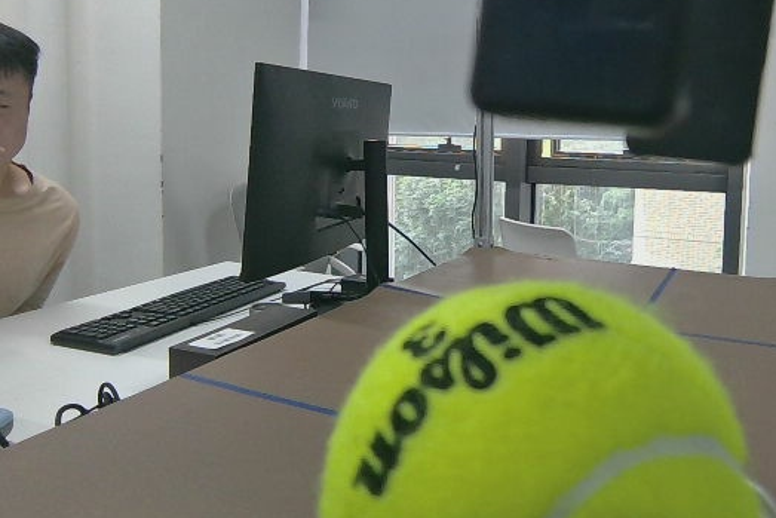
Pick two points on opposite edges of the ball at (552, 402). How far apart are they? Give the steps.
Real size ~ 7.1 cm
Edges: (344, 402), (730, 402)
Size in the image = 730 - 344 = 386 px
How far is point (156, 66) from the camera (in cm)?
218.5
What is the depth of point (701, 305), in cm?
103.3
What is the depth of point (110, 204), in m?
2.28
